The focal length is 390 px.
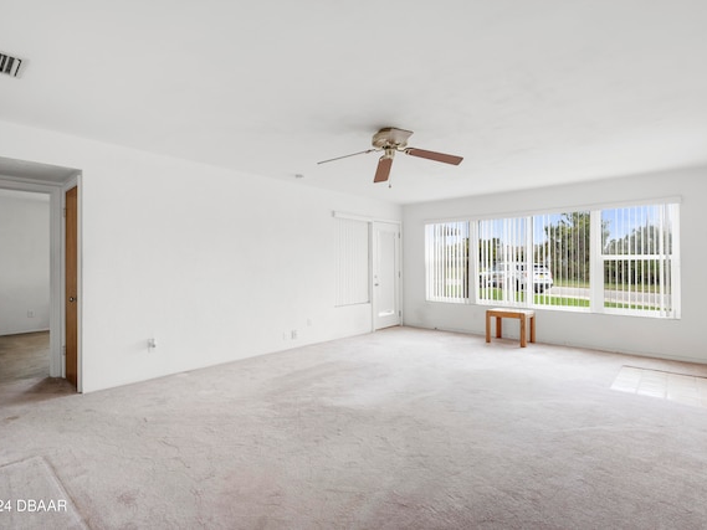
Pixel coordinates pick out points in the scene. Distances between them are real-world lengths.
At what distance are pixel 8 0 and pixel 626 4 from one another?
2976 millimetres

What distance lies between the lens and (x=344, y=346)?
6.04 metres

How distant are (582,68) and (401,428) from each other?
283cm

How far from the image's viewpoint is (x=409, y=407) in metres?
3.50

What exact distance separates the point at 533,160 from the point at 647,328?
116 inches

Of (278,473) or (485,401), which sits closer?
(278,473)

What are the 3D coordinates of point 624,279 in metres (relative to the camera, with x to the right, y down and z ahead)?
(3.91, 0.21, 5.54)

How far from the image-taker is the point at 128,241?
431cm

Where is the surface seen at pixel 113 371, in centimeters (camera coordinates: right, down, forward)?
(-251, 112, 418)

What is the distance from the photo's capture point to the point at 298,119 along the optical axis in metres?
3.40

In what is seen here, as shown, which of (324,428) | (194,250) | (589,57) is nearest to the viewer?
(589,57)

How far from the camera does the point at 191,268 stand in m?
4.84

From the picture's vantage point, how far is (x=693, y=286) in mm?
4950

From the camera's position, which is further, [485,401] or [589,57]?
[485,401]

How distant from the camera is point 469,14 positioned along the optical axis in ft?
6.40

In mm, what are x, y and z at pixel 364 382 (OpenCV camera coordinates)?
(124, 1279, 4240)

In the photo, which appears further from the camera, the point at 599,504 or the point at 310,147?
the point at 310,147

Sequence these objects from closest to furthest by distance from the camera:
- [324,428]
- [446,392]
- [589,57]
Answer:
[589,57] < [324,428] < [446,392]

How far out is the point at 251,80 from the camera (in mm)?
2696

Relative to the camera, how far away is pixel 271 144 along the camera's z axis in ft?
13.5

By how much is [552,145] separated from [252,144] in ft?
10.3

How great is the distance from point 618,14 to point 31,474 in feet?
13.8

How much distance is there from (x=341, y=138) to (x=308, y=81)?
3.81ft
